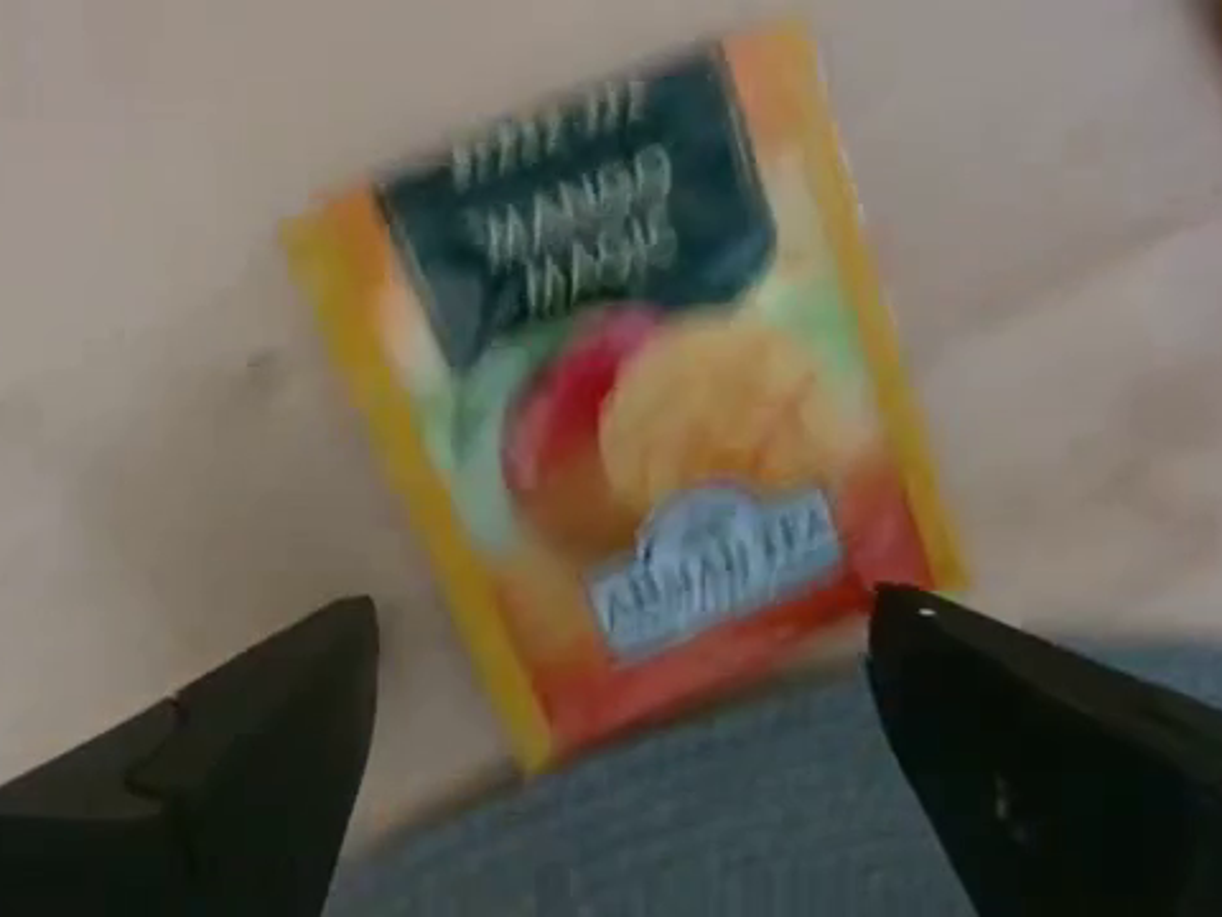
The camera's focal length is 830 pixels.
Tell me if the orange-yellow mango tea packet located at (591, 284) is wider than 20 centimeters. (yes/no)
no
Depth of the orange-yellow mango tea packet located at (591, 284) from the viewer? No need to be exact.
Looks like 10 centimeters.
